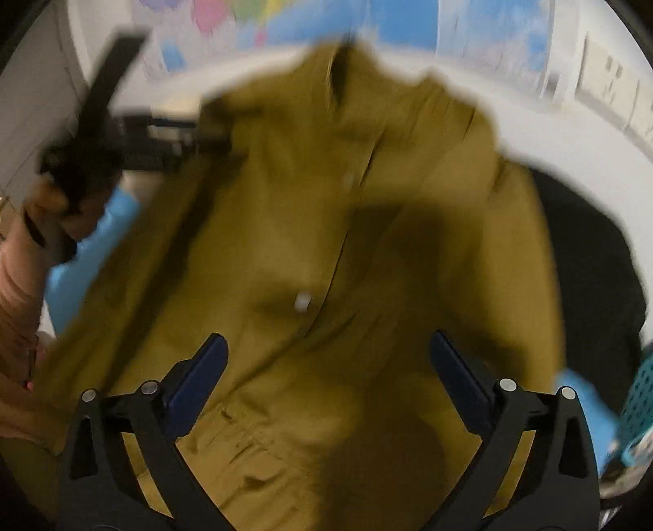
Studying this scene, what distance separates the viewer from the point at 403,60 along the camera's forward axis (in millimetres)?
252

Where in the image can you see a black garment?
(592, 262)

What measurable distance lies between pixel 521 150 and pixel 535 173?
0.131 feet

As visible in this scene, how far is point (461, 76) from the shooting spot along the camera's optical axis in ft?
0.744

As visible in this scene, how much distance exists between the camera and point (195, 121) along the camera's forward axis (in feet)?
0.676

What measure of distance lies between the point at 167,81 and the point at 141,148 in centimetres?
70.2

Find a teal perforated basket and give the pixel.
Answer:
[641,409]

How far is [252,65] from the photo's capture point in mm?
363

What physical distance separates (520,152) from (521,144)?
14mm

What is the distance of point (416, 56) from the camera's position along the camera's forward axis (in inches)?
9.35

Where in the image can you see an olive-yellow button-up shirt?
[327, 245]

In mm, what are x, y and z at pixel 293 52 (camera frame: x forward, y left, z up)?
(311, 57, 356)

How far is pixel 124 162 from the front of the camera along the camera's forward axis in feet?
0.363

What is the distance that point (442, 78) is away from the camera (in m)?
0.244

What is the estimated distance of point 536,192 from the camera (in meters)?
0.228

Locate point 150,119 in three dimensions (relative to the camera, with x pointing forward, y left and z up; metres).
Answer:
(0.171, 0.173, 0.141)
